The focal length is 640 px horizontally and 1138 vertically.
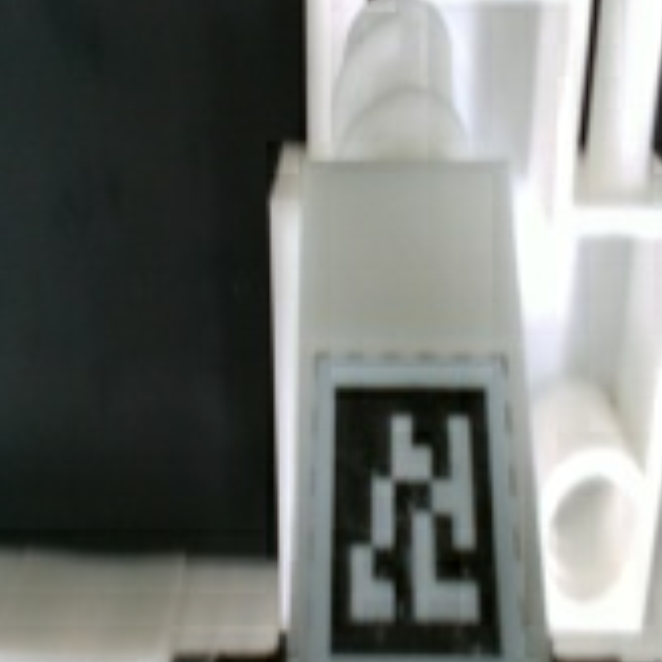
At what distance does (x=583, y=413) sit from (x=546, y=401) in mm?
10

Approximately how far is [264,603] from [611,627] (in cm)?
10.3

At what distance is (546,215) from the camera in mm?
157

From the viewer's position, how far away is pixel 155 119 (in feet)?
0.580

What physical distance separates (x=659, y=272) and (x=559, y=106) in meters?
0.040

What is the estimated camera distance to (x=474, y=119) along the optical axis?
17.2 centimetres

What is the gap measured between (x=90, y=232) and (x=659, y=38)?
15.2 cm

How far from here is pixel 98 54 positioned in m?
0.174

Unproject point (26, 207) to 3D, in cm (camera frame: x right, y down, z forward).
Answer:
(-8.5, -1.9, 18.4)

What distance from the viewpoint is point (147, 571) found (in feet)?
0.681

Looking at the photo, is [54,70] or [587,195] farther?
[54,70]

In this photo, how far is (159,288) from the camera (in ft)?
0.616

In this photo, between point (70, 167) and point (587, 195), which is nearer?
point (587, 195)

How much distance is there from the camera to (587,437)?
0.174 metres

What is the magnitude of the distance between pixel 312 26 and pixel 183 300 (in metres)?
0.064

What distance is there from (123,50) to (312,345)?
0.116m

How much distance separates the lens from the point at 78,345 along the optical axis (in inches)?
7.59

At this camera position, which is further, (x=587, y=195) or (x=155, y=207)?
(x=155, y=207)

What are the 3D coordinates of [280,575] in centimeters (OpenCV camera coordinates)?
(-1.5, 4.1, 19.1)

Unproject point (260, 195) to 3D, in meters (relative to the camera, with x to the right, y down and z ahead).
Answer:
(-0.020, -0.021, 0.180)

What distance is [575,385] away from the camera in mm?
185
